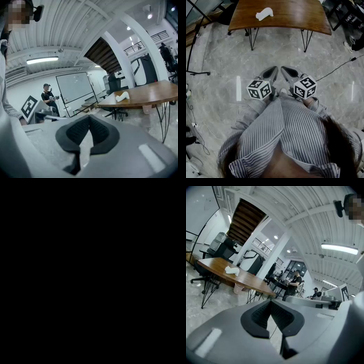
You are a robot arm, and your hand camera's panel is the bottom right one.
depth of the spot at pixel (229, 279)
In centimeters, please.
37.7 centimeters
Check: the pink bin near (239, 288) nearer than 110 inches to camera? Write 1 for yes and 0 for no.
1
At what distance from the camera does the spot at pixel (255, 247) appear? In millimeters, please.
5862 millimeters
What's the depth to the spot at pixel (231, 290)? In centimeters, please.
114.5 centimeters
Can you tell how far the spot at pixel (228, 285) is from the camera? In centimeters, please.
118.8 centimeters
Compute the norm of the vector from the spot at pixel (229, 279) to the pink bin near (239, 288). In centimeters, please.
97.0 centimeters
